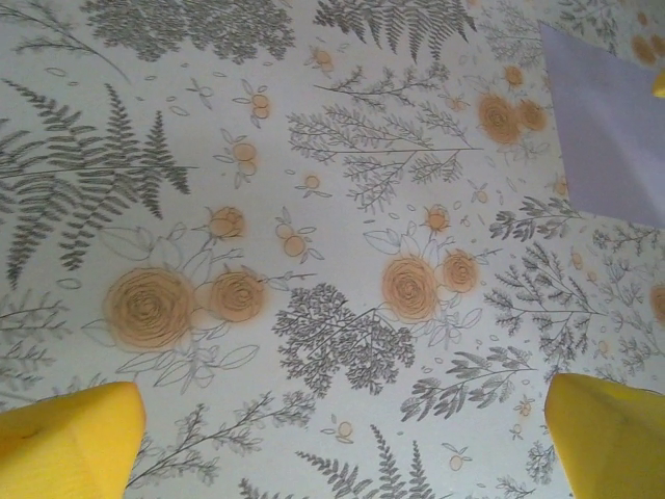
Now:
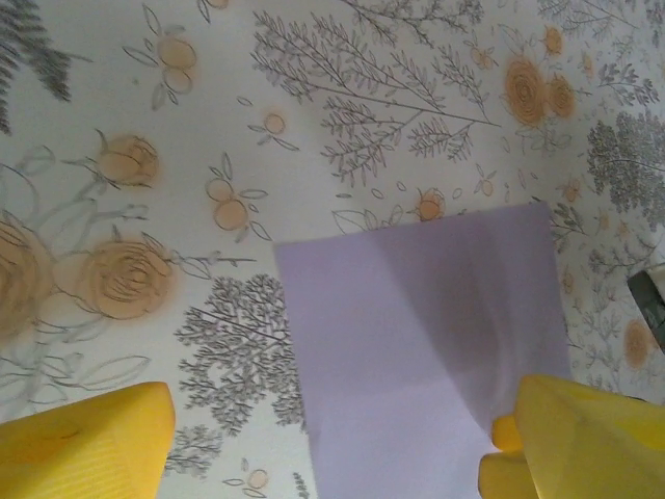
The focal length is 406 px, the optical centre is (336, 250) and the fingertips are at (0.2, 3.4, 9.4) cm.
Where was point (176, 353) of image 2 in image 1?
[274, 342]
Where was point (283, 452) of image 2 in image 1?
[359, 409]
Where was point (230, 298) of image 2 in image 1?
[303, 302]
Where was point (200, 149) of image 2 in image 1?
[267, 207]
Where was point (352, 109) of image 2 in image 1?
[363, 161]
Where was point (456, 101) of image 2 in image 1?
[441, 138]
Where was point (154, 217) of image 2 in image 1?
[247, 255]
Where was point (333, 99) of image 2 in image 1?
[348, 157]
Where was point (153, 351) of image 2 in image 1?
[260, 341]
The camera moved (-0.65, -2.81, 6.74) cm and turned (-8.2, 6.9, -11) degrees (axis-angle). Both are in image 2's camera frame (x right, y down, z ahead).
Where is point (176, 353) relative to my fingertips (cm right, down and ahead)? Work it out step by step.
Same point in image 1: (274, 342)
Lens distortion: small
Without the rotation = (274, 342) rotated by (8.2, -6.9, 11) degrees = (214, 266)
Disparity in y = 266 - 353 = -87 px
Pixels from centre = 266 - 250 = 16 px
Depth = (focal length × move down - pixels from centre × move ahead) / disparity = (406 × (-2.81) - 16 × 6.74) / (-87) = (-1140.86 - 107.84) / (-87) = -1248.7 / (-87) = 14.4 cm
Right of the camera = (x - centre x) × depth / focal length = (176 - 336) × 14.4 / 406 = -5.7 cm
Down from the camera = (y - centre y) × depth / focal length = (353 - 250) × 14.4 / 406 = 3.7 cm
Offset = (right, down, depth) - fingertips = (-5.7, 3.7, 14.4) - (0.2, 3.4, 9.4) = (-5.9, 0.3, 5.0) cm
Between the fingers? no
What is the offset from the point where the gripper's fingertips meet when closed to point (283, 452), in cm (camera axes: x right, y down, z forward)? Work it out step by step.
Same point in image 1: (359, 409)
Lens distortion: small
Without the rotation = (359, 409) rotated by (8.2, -6.9, 11) degrees = (286, 343)
Disparity in y = 343 - 452 = -109 px
Pixels from centre = 343 - 250 = 93 px
Depth = (focal length × move down - pixels from centre × move ahead) / disparity = (406 × (-2.81) - 93 × 6.74) / (-109) = (-1140.86 - 626.82) / (-109) = -1767.68 / (-109) = 16.2 cm
Right of the camera = (x - centre x) × depth / focal length = (283 - 336) × 16.2 / 406 = -2.1 cm
Down from the camera = (y - centre y) × depth / focal length = (452 - 250) × 16.2 / 406 = 8.1 cm
Offset = (right, down, depth) - fingertips = (-2.1, 8.1, 16.2) - (0.2, 3.4, 9.4) = (-2.3, 4.7, 6.8) cm
Between the fingers? no
